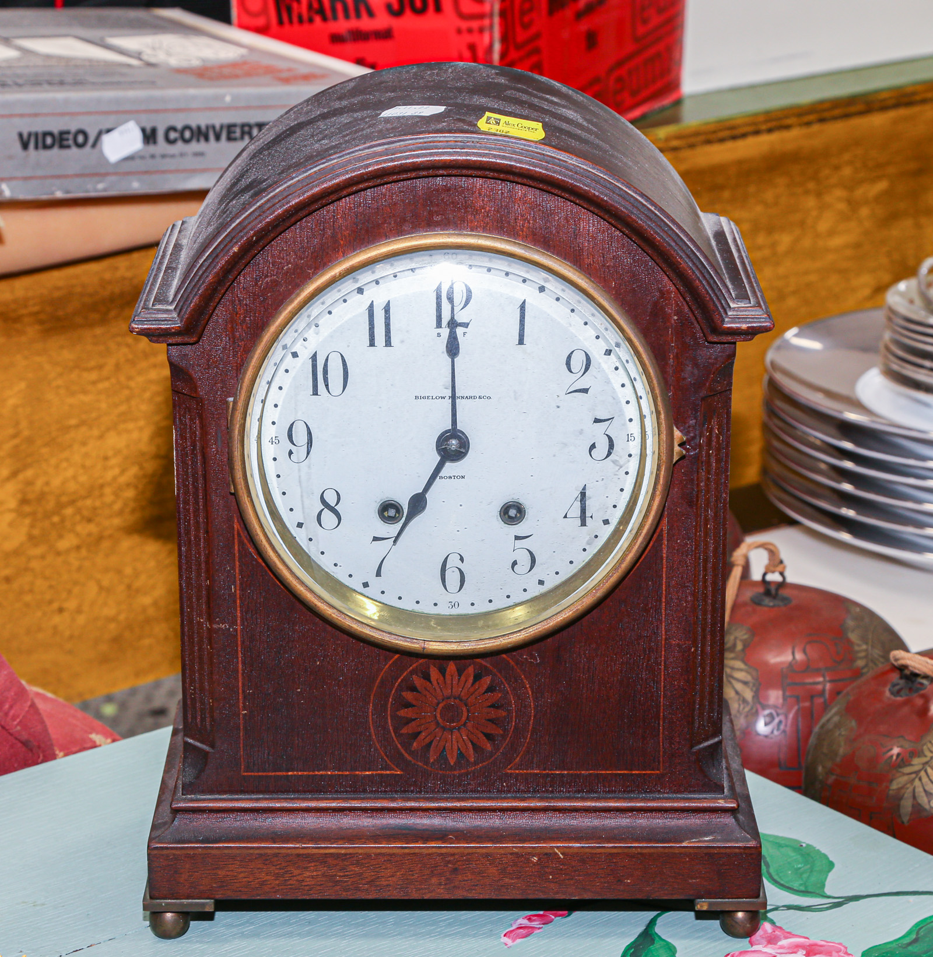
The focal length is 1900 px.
Query: How far away from the viewer does the inlaid sunburst medallion seen at <450, 716> sit?
Result: 32 inches
Query: How far away from the viewer does the arched wooden clock case sit?
Result: 32 inches
Query: How far away from the viewer does the glass clock cover sit?
Result: 31 inches
Query: How far away from the viewer does the white price tag seen at <412, 111> sit?
Result: 31 inches
Query: How far away from the viewer does the red ceramic jar seen at <793, 669> sit?
Result: 38 inches
